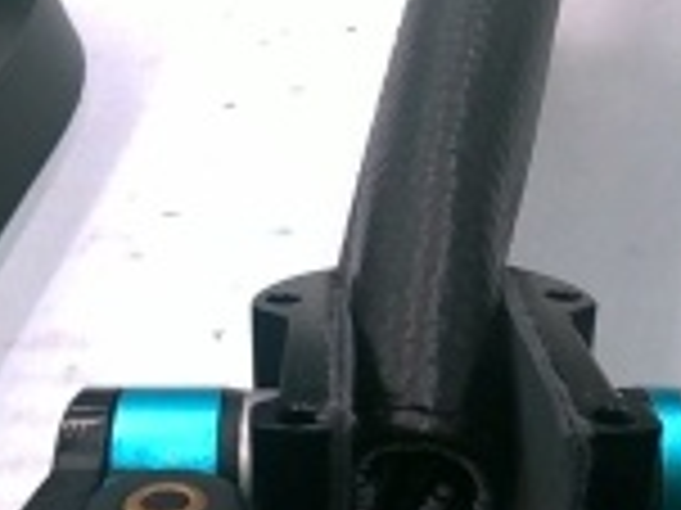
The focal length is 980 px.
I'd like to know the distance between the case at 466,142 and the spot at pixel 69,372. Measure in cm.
12.9

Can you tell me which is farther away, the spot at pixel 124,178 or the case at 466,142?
spot at pixel 124,178

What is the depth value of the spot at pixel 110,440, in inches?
3.5

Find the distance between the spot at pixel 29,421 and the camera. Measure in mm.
216

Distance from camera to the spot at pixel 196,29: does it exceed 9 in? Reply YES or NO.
YES

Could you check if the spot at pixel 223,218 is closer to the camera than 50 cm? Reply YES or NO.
YES

